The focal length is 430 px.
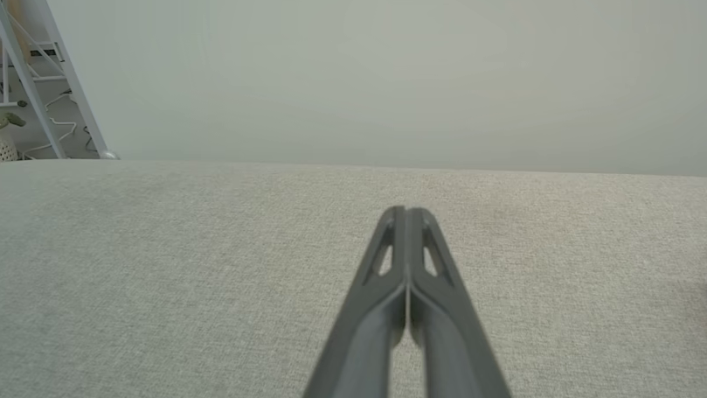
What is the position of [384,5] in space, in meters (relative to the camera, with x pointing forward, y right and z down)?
(0.576, 0.041, -0.265)

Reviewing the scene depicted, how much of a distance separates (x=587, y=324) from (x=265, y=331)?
0.201 metres

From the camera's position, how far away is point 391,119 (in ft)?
2.192

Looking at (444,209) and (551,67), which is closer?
(444,209)

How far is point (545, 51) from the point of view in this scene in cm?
54.4

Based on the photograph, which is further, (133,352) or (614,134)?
(614,134)

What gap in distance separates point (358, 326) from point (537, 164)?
24.81 inches

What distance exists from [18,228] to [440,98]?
51.6 centimetres

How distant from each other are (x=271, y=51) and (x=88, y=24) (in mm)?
338

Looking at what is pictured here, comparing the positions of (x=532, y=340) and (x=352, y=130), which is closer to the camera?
(x=532, y=340)

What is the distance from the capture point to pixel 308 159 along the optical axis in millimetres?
757

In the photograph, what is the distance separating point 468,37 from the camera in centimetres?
56.4

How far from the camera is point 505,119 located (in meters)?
0.611

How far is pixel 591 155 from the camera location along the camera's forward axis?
0.601m

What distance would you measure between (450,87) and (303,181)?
0.282 meters

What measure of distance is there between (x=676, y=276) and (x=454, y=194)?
0.190 m

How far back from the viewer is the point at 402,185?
43.6 centimetres

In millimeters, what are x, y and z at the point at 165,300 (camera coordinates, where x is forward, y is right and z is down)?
(315, -131, 71)

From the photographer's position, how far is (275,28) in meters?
0.644

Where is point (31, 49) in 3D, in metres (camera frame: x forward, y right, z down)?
(2.797, -2.039, -0.950)

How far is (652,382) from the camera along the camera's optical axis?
22.1 cm

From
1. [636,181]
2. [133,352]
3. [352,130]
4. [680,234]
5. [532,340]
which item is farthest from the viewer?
[352,130]

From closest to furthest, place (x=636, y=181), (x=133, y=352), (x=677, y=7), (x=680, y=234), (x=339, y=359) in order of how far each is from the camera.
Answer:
(x=339, y=359) < (x=133, y=352) < (x=680, y=234) < (x=636, y=181) < (x=677, y=7)
